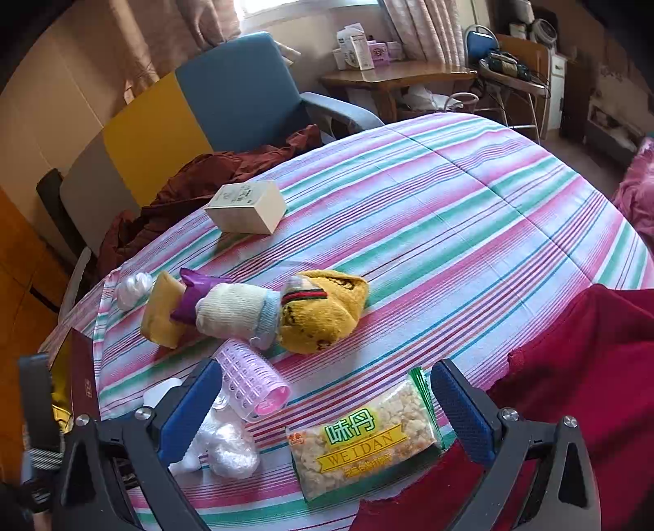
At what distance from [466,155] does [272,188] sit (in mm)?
297

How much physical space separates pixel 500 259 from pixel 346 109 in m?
0.574

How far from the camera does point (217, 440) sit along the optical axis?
147 millimetres

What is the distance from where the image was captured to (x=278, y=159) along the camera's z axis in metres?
0.495

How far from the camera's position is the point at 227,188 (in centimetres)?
31.7

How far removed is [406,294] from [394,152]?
0.261m

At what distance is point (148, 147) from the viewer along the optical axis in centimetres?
65.1

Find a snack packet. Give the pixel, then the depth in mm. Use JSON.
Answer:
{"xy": [366, 439], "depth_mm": 136}

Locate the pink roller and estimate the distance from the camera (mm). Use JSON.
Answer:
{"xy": [251, 380], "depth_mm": 170}

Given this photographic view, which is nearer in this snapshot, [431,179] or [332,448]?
[332,448]

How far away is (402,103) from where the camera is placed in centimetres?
75.6

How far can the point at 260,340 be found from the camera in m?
0.200

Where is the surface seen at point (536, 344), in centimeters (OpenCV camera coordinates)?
(15.6, 4.3, 13.4)

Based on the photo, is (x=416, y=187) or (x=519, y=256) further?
(x=416, y=187)

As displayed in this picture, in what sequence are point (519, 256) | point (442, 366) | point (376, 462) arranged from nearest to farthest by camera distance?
point (442, 366) < point (376, 462) < point (519, 256)

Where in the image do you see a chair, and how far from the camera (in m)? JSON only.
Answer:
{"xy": [229, 106], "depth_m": 0.675}

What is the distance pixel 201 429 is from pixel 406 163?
1.314 feet

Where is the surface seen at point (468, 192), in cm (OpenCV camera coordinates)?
(17.9, -11.8, 26.3)

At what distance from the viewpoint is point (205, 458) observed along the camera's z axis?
16.9 cm

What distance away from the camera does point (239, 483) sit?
151 mm
